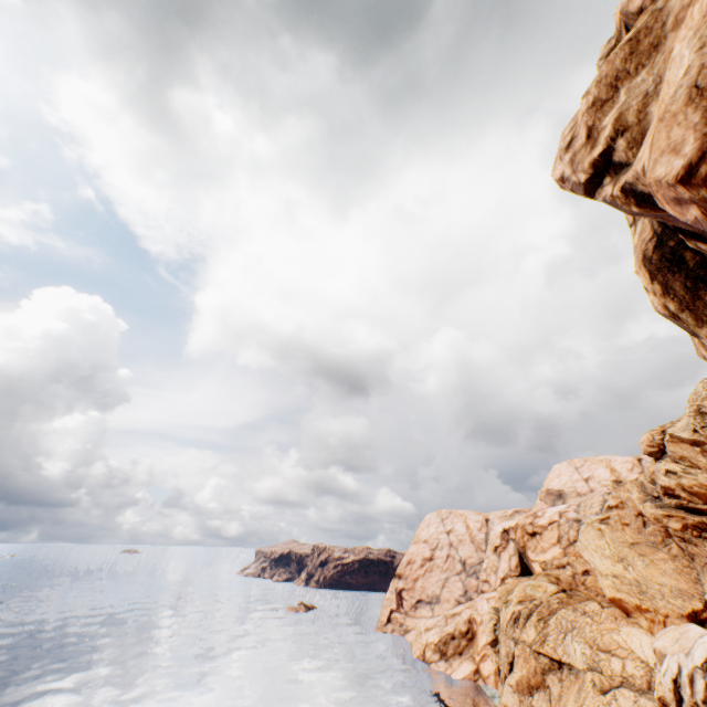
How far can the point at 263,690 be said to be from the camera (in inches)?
2013

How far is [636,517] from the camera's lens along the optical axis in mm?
42844

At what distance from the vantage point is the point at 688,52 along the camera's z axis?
4.25m

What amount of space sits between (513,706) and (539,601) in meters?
12.9

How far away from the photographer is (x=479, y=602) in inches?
2655

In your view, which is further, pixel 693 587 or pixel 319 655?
pixel 319 655

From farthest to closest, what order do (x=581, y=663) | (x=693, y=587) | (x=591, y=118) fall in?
1. (x=581, y=663)
2. (x=693, y=587)
3. (x=591, y=118)

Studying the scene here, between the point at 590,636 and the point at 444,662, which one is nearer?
the point at 590,636

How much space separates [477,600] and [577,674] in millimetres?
29356

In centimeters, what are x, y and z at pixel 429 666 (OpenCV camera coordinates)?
(1338, 5537, 6250)

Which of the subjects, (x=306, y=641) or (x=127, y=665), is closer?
(x=127, y=665)

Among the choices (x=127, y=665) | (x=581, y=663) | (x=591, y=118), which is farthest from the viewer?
(x=127, y=665)

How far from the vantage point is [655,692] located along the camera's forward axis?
34.7 meters

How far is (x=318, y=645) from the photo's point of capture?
7194cm

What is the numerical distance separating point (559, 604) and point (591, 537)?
1029cm

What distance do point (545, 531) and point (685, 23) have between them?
80.2 m

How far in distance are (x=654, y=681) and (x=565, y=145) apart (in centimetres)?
5509

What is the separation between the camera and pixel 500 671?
50188 mm

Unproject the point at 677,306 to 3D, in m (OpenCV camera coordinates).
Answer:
(7.44, -1.08, 8.12)

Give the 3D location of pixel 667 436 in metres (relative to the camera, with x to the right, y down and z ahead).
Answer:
(30.73, 8.15, 34.56)

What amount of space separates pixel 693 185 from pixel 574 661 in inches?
2311

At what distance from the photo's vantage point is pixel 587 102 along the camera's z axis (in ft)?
24.8

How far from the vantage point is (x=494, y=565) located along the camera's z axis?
7512 centimetres
